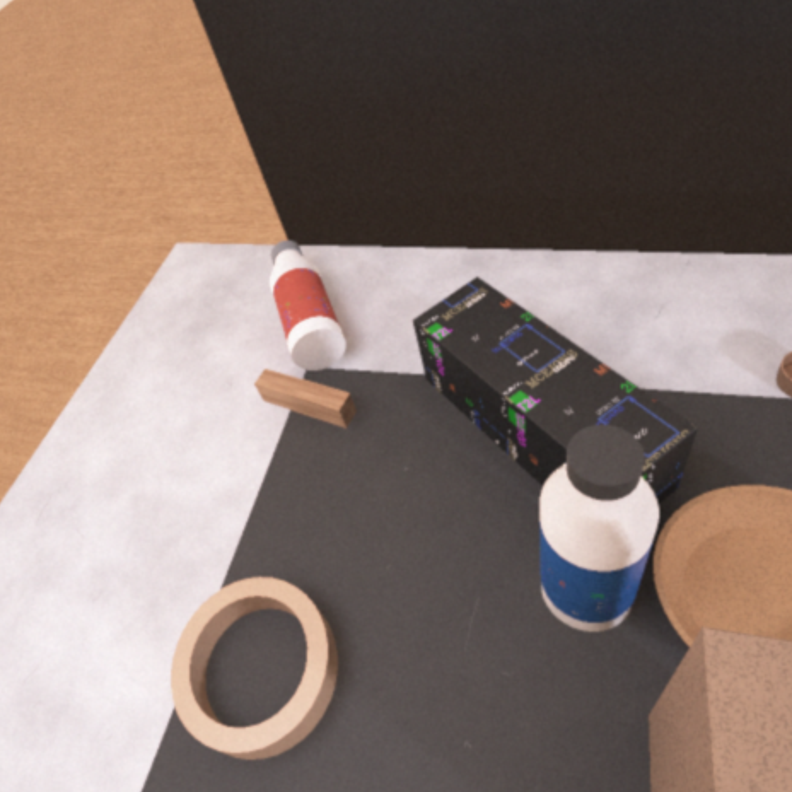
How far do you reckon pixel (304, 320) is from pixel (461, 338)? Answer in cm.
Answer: 14.4cm
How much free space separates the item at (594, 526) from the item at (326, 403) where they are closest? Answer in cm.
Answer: 18.0cm
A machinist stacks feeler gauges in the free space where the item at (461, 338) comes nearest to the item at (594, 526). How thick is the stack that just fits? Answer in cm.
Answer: 0.4cm
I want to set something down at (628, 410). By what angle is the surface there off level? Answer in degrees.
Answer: 0°
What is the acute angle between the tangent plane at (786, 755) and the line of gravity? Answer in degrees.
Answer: 90°
